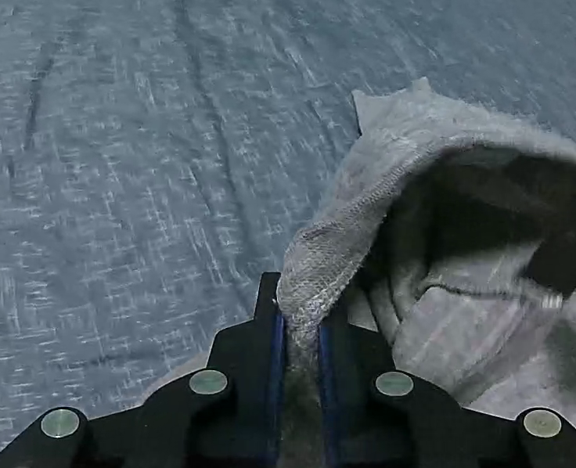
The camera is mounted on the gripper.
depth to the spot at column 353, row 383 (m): 0.089
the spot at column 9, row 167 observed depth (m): 0.319
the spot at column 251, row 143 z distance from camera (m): 0.358
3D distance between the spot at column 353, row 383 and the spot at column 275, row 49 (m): 0.376
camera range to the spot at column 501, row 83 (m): 0.429
